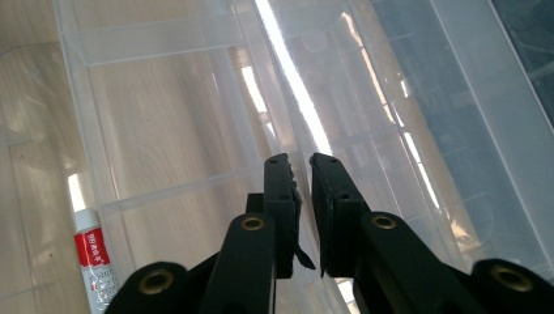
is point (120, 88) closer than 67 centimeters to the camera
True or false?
True
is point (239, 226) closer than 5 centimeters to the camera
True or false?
False
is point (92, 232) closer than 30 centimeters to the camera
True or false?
True
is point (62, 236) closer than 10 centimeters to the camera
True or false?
False
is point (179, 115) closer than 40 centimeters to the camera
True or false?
True
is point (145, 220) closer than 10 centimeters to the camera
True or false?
False
